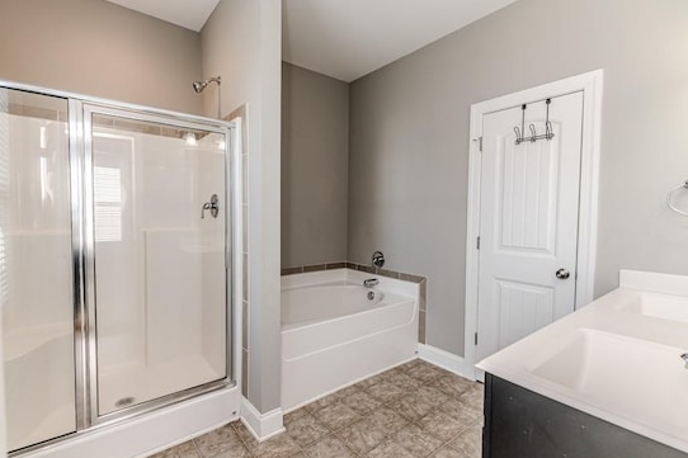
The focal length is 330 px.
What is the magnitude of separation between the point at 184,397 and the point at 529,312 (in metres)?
2.23

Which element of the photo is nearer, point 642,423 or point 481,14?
point 642,423

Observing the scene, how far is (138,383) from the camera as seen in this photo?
6.63 feet

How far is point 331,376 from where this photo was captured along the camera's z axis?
2.32 metres

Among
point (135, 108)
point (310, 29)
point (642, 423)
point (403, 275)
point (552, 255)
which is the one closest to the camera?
point (642, 423)

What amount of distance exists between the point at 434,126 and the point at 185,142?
195 cm

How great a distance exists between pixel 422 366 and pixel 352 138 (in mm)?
2321

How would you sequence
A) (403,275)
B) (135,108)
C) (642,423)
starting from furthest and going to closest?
(403,275)
(135,108)
(642,423)

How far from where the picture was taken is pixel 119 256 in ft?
7.32

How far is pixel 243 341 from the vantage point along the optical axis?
2025 millimetres

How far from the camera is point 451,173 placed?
264 centimetres

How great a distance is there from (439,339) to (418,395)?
578mm

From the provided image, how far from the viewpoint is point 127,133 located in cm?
205

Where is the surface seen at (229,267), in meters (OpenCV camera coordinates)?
(-0.75, 0.25, 2.10)

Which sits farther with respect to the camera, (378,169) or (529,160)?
(378,169)

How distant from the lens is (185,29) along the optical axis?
2633mm

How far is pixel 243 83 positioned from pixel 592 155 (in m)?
2.10

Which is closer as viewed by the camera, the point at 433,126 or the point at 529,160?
the point at 529,160

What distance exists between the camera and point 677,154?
167cm

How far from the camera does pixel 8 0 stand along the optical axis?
1.95 meters

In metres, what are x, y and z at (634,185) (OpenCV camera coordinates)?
(1.55, -0.23, 1.80)

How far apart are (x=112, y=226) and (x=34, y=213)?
0.42m

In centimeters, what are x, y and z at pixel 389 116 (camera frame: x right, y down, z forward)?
(42, -108, 312)
